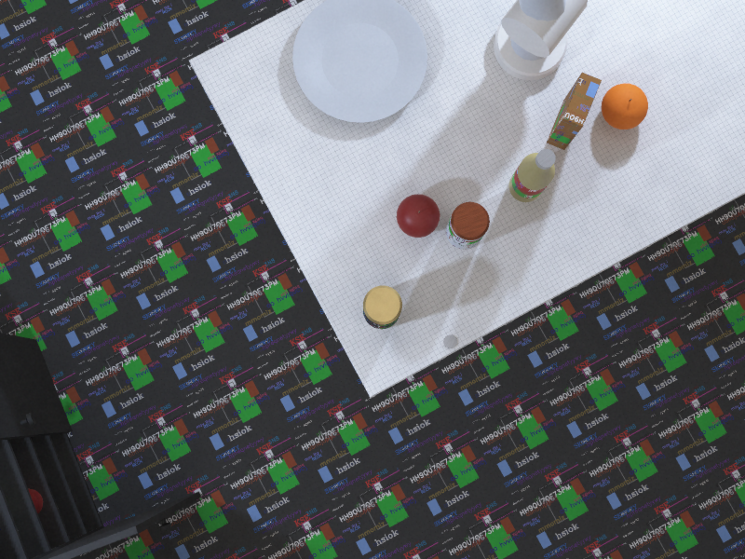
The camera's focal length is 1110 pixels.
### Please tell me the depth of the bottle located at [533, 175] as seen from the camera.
1.84 meters

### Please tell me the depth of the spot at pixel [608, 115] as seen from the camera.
1.97 meters

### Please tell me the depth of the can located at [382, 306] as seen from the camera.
1.86 meters

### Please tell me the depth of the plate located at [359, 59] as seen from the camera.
2.03 meters

